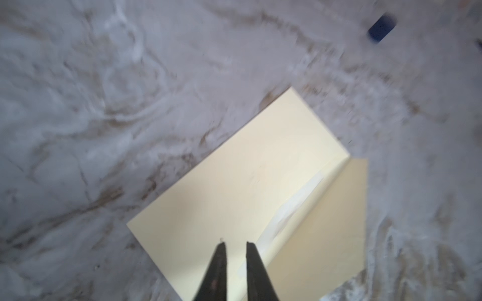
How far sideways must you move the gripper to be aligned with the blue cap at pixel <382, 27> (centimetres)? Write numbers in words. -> Right: twenty-two centimetres.
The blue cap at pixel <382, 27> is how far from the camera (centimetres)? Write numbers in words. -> Twenty-six centimetres.
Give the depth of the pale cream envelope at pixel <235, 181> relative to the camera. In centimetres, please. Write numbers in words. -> Seventeen centimetres.
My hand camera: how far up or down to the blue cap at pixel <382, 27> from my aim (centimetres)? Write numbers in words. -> Up: fourteen centimetres.
